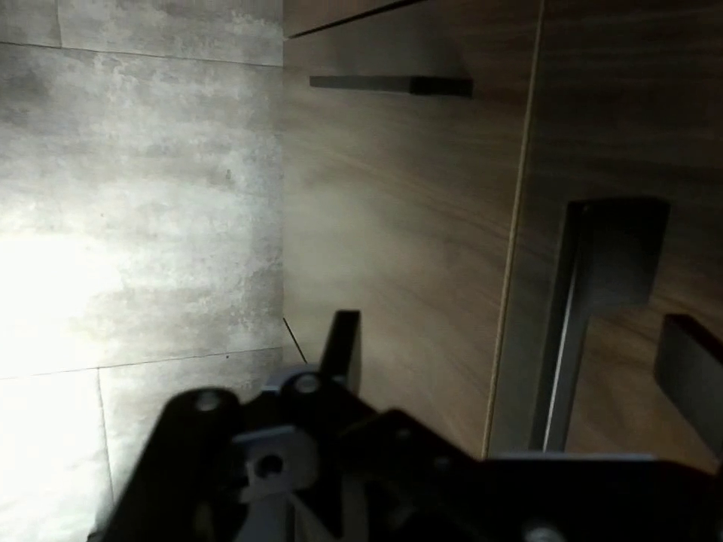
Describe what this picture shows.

A dark gripper is in front of brown cabinet fronts with dark handles, next to a brightly lit grey tiled surface.

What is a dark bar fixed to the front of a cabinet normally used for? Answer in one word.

Opening

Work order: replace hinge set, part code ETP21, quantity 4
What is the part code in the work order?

The part code is ETP21.

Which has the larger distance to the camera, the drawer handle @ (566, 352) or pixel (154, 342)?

pixel (154, 342)

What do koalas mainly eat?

Koalas mainly eat eucalyptus leaves.

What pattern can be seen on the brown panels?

Streaky wood grain

